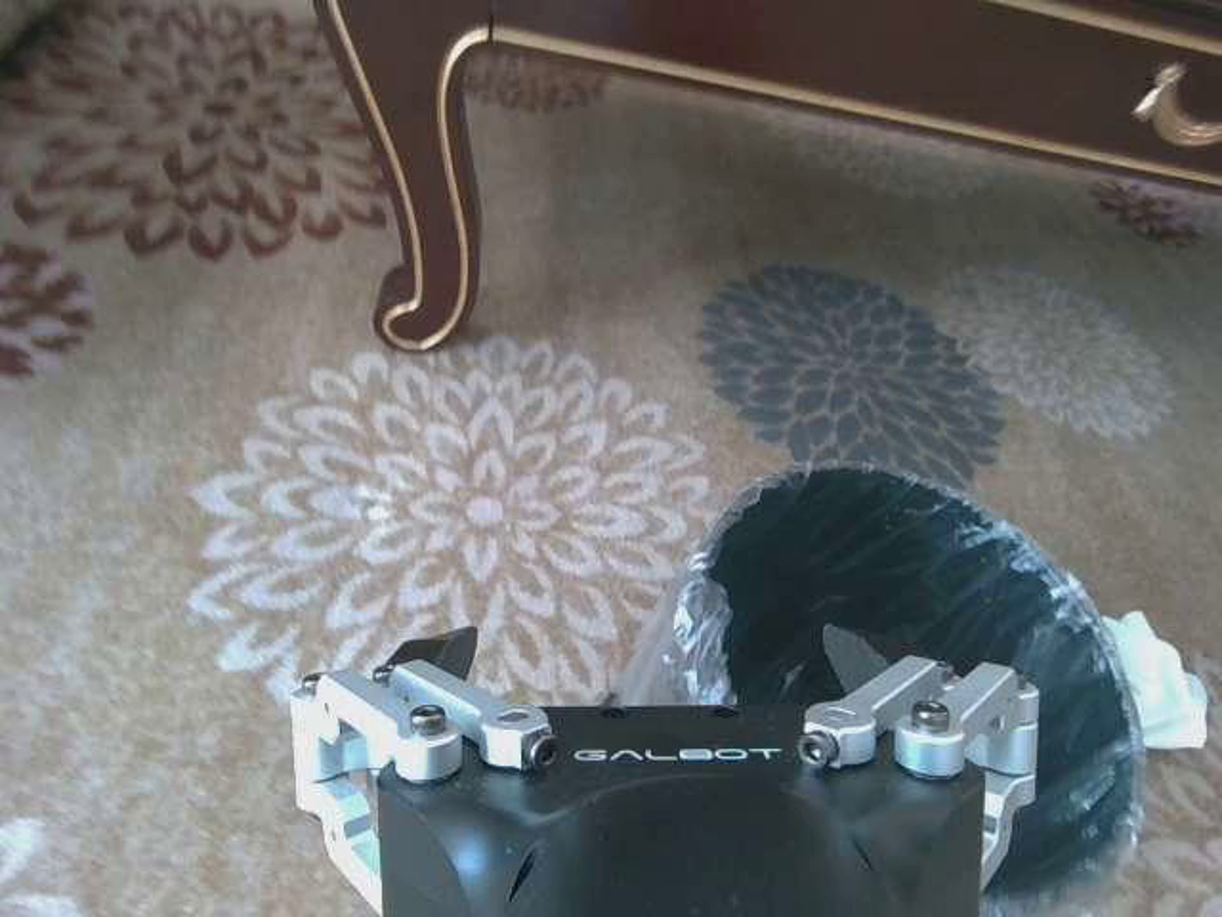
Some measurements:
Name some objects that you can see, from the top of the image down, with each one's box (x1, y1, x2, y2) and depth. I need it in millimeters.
dark brown wooden furniture: [317, 0, 1222, 350]; 568 mm
trash bin: [621, 466, 1144, 913]; 465 mm
white crumpled tissue: [1104, 611, 1207, 749]; 632 mm

